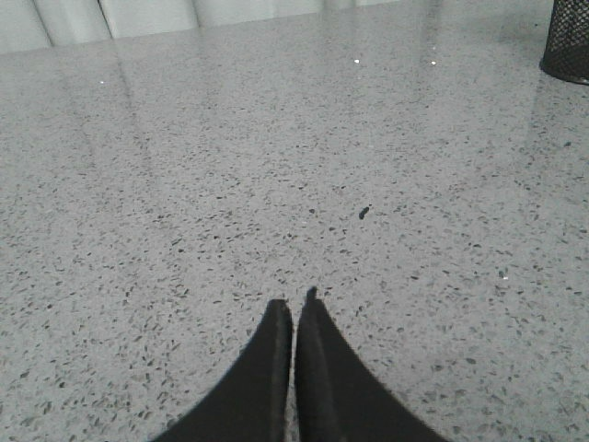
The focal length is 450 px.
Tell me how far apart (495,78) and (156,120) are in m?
0.256

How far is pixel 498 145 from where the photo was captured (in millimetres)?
262

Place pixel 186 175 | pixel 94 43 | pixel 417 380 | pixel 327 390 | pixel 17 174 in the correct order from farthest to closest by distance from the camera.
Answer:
pixel 94 43 → pixel 17 174 → pixel 186 175 → pixel 417 380 → pixel 327 390

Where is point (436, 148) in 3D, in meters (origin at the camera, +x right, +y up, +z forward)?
(0.083, 0.032, 0.266)

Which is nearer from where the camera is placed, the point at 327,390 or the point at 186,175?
the point at 327,390

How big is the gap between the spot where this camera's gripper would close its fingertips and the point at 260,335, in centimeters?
2.7

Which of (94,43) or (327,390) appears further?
(94,43)

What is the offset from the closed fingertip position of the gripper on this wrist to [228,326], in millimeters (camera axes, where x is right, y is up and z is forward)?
(-25, -14, 58)

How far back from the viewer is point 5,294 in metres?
0.203

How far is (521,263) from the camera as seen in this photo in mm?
184

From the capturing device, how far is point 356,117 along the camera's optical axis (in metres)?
0.313

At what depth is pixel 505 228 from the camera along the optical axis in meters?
0.203

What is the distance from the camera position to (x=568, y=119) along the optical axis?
0.910 feet

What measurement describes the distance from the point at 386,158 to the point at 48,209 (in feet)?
0.637

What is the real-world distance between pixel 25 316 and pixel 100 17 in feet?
1.473

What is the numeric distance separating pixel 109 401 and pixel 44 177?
187 millimetres

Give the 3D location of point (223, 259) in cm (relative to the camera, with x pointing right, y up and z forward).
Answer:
(-3.3, -2.6, 20.6)

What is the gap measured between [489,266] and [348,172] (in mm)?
95

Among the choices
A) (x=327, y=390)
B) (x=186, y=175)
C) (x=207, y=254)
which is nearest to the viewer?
(x=327, y=390)

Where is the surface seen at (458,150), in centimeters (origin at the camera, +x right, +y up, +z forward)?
(9.4, 3.0, 26.1)

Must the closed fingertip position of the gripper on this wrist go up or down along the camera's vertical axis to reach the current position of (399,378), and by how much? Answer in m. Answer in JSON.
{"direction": "down", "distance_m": 0.024}

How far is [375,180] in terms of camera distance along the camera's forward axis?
0.246 meters

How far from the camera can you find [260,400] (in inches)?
2.76

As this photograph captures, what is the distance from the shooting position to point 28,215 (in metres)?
0.254

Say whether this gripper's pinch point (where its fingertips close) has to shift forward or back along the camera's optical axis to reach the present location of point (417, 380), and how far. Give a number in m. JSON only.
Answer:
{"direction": "forward", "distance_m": 0.032}

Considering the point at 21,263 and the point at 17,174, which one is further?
the point at 17,174

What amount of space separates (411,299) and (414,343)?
0.067 ft
